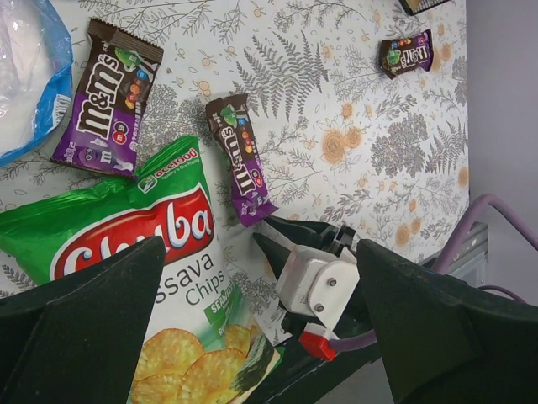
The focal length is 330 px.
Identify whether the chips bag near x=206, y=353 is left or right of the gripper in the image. left
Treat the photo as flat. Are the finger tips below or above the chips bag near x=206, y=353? above
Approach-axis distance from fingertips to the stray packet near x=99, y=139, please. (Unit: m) 0.123 metres
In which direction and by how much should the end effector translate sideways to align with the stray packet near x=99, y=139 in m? left by 0.128 metres
